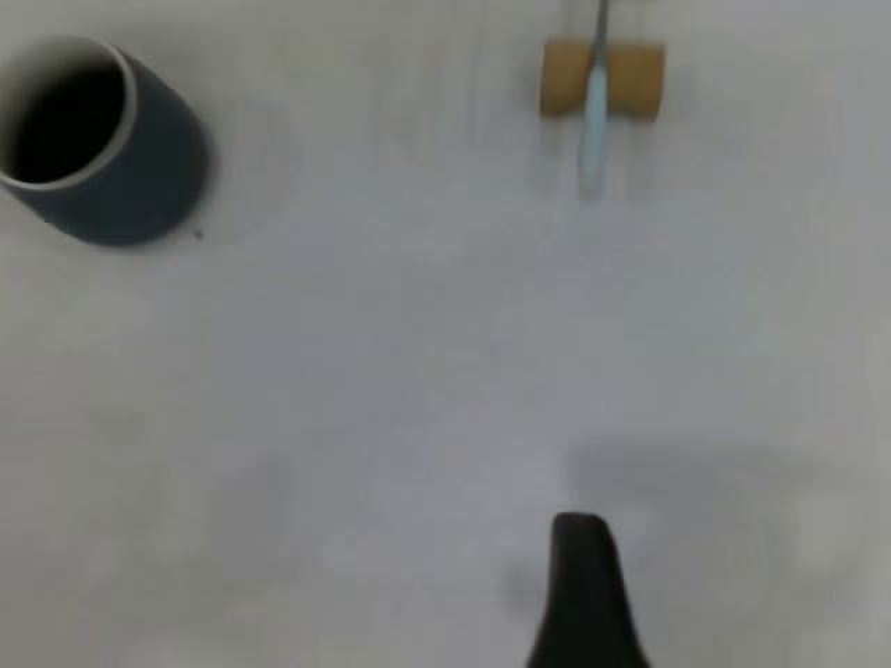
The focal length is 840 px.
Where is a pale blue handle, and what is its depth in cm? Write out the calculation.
Position in the image: (592, 156)
Edge pixels: (593, 68), (593, 194)
Span in the image = 194 - 68 = 126 px
Real span ~ 6.3 cm
Depth = focal length * real span / span in the image = 840 * 6.3 / 126 = 42.0 cm
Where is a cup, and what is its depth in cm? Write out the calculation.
Position in the image: (131, 188)
Edge pixels: (38, 212), (150, 71)
Span in the image = sqrt((150 - 38)**2 + (212 - 71)**2) = 180 px
Real span ~ 8.5 cm
Depth = focal length * real span / span in the image = 840 * 8.5 / 180 = 39.7 cm
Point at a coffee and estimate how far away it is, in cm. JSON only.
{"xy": [73, 117], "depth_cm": 43.6}
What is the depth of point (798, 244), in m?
0.43
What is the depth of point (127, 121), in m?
0.39
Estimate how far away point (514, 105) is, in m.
0.46
